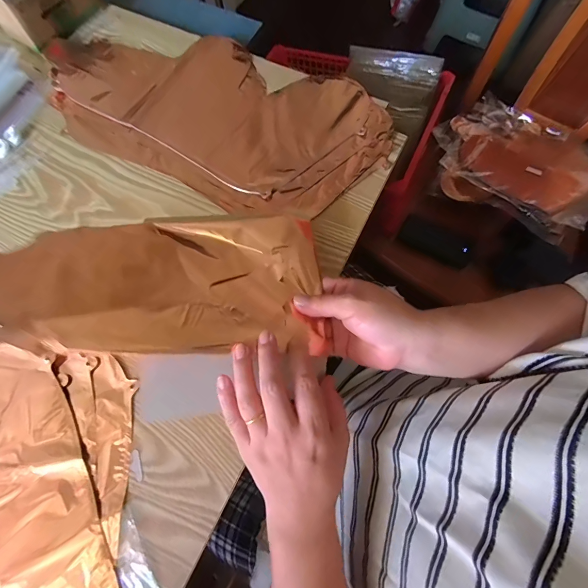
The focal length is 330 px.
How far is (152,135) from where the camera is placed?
0.438m

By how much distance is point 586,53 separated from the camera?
27.06 inches

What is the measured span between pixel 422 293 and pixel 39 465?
66.9 cm

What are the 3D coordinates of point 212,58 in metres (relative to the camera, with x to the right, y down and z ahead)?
(-0.117, -0.337, 0.476)

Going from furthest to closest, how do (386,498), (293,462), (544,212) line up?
(544,212), (386,498), (293,462)

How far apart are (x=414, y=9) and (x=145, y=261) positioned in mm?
1896

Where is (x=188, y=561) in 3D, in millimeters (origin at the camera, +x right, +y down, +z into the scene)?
(-92, 233, 290)

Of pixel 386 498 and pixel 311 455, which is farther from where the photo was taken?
pixel 386 498

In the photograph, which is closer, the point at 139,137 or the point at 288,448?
the point at 288,448

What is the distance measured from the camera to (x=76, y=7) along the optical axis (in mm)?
485

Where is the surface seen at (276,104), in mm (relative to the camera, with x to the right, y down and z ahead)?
(-24, -253, 446)

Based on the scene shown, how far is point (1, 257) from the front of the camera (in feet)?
0.888

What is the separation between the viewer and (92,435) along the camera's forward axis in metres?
0.324

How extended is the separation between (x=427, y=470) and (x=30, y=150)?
58.1 centimetres

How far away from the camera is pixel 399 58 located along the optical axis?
2.472 ft

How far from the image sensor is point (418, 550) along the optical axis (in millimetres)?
231

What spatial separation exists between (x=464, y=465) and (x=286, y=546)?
0.145m

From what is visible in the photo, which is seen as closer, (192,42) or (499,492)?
(499,492)

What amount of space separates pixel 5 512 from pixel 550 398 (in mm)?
453

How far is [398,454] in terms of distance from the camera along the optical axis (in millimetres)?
290

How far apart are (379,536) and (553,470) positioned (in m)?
0.159

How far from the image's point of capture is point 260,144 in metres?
0.428

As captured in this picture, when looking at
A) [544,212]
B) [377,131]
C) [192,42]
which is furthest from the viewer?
[544,212]
